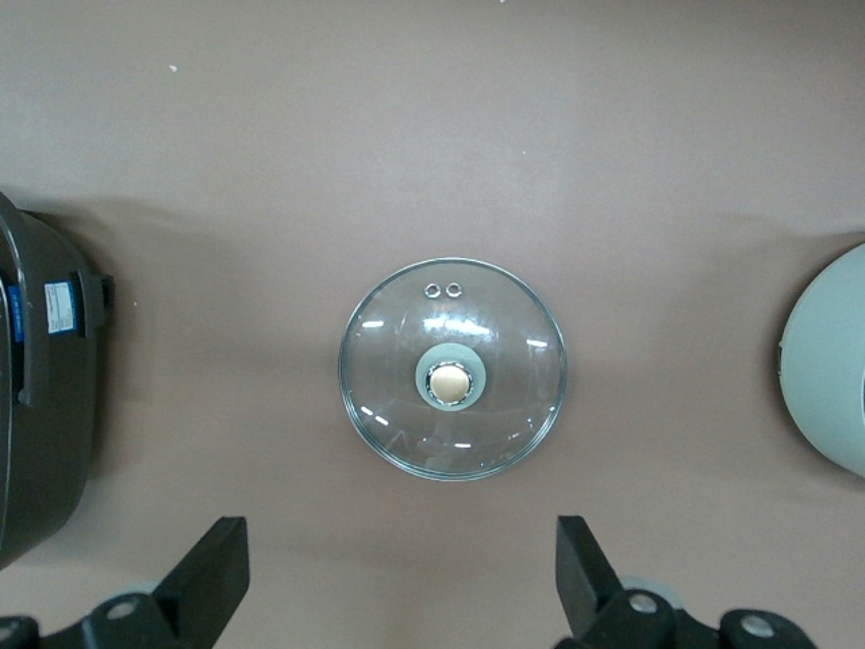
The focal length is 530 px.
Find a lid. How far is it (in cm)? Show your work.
Position in the image: (453, 369)
Edges: (339, 369), (565, 369)
Apparent span = 565 - 339 = 226 px
Real span ≈ 22.7 cm
Distance from the camera = focal length * real span / apparent span = 530 * 22.7 / 226 = 53.2 cm
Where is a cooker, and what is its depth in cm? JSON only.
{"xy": [41, 392], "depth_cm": 40.9}
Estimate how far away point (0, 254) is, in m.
0.39
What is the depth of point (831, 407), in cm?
46.7
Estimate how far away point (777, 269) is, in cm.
51.0
